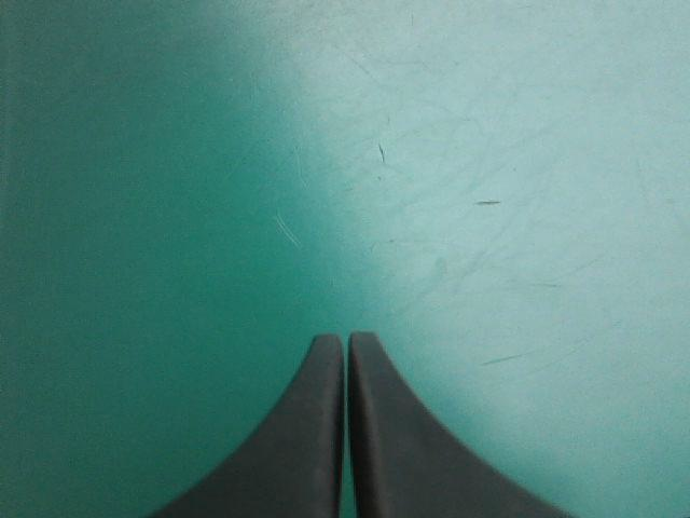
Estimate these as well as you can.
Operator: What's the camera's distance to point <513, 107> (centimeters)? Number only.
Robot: 22.9
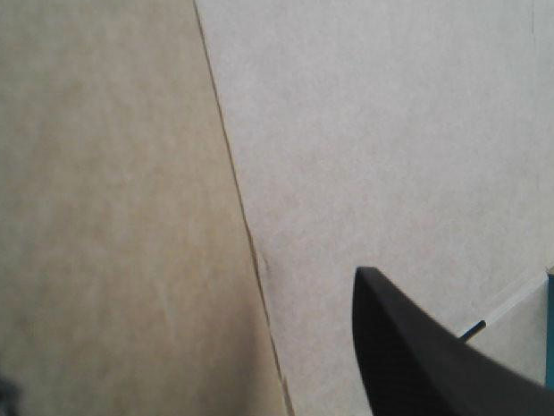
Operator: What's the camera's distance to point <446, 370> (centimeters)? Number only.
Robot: 7.2
